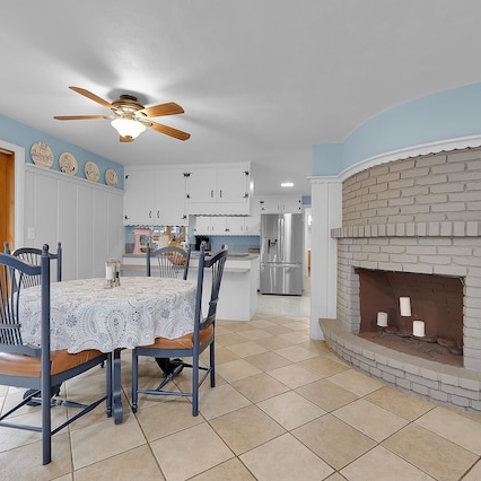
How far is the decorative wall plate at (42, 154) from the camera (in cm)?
322.5
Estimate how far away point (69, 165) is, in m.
3.579
